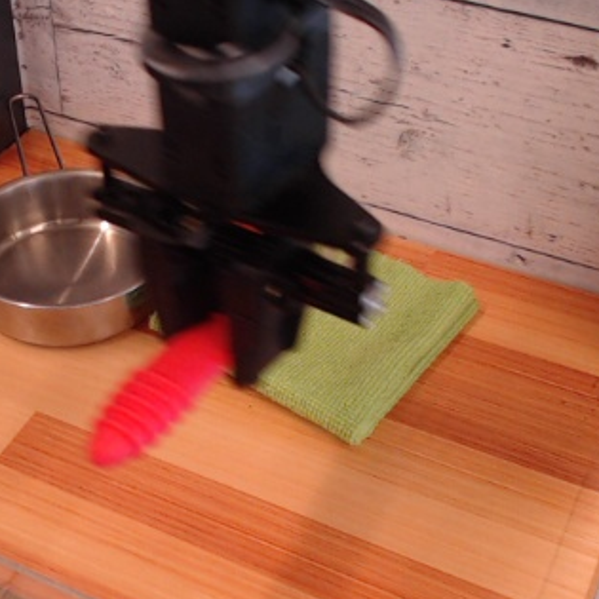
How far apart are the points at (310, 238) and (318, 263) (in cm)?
1.9
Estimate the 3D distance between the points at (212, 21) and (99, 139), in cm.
7.7
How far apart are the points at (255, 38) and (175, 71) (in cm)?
2.1
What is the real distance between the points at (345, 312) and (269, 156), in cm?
4.9
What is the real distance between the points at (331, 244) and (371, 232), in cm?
1.1
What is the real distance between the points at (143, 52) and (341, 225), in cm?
7.0
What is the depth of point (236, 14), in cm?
27.9
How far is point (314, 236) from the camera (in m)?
0.313
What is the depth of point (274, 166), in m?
0.324
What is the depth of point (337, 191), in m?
0.325
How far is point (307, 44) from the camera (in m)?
0.312
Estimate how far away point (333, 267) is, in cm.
33.0
